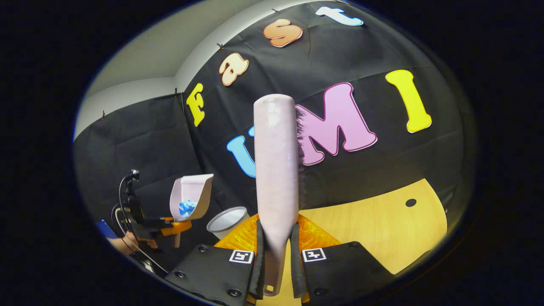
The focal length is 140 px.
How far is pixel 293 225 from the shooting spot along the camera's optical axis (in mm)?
106

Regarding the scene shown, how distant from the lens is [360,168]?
1.682 feet

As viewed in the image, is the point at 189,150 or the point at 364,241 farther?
the point at 189,150

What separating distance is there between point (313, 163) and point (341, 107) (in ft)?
1.05

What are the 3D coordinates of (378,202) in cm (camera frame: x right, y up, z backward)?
(48.8, -23.9, -45.3)

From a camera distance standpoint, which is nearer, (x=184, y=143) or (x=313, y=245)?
(x=313, y=245)

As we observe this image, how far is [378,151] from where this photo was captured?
1.472ft

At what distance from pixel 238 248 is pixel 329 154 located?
1.877 ft

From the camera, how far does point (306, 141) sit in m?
0.61

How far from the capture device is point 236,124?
0.80 meters

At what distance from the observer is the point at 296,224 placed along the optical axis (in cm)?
10.8

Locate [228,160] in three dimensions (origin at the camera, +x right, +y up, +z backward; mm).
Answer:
(-306, -35, -905)

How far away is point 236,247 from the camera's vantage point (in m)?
0.07

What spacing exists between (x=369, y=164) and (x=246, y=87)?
2.684 feet

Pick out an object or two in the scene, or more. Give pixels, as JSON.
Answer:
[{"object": "grey round garbage bin", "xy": [227, 221]}, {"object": "dustpan", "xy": [190, 196]}]

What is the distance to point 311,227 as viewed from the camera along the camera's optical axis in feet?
0.33

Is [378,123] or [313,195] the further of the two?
[313,195]

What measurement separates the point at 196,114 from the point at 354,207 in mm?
1410
